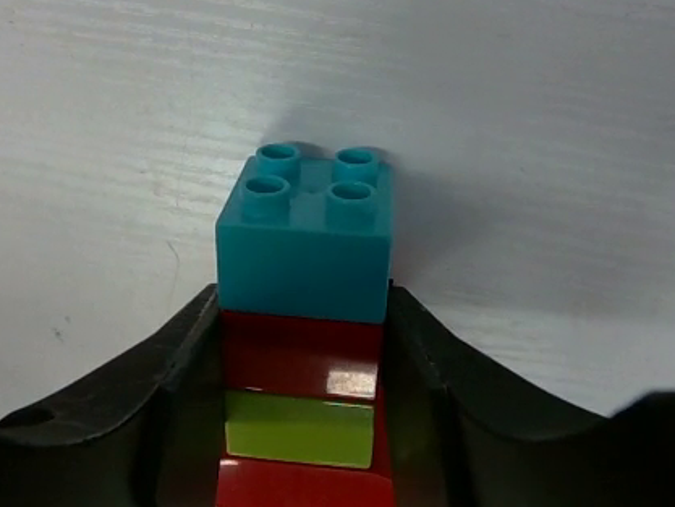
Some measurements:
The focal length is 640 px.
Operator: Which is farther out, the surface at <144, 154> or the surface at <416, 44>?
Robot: surface at <144, 154>
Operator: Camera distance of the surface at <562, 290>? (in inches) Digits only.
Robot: 5.8
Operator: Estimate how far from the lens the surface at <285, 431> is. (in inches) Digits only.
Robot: 5.3
